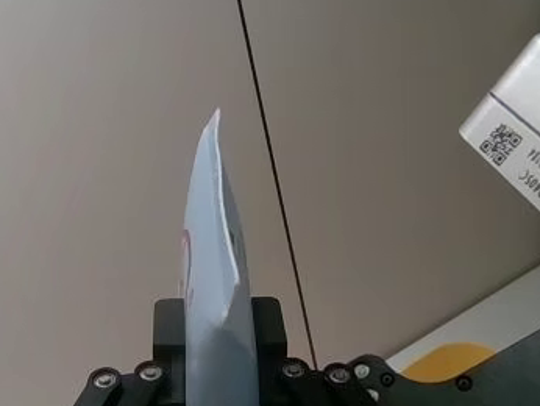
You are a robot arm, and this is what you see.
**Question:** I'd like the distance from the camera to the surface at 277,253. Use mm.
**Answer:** It's 621 millimetres away.

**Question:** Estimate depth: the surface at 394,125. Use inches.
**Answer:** About 26.1 inches.

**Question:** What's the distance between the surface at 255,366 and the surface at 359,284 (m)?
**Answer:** Looks like 0.571 metres.

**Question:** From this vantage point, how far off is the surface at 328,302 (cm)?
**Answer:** 68.6 centimetres or so.

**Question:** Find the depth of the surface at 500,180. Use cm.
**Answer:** 79.7 centimetres from the camera.

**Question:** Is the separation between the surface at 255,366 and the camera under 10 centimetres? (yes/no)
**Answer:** No.

